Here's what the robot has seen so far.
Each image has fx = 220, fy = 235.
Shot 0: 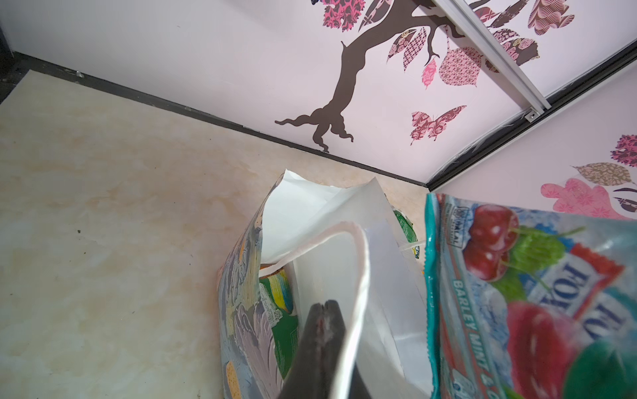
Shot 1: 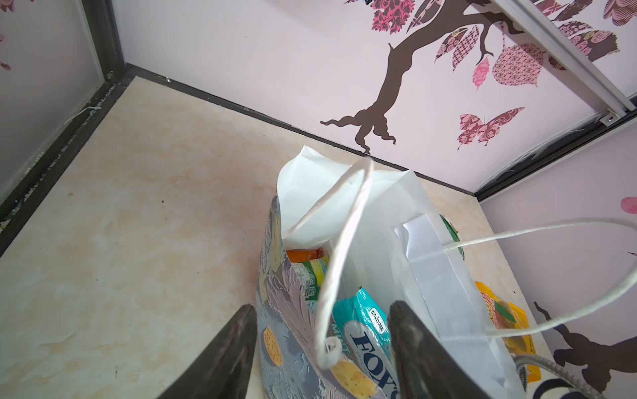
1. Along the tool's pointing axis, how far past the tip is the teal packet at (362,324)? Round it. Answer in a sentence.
Projected onto the approach axis, the distance from the fingertips to the teal packet at (362,324) comes to 3 inches.
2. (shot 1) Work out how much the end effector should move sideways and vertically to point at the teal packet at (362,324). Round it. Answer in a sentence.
You point straight at the teal packet at (362,324) after moving 2 inches to the right and 5 inches down.
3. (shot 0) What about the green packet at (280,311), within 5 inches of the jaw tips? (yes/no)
no
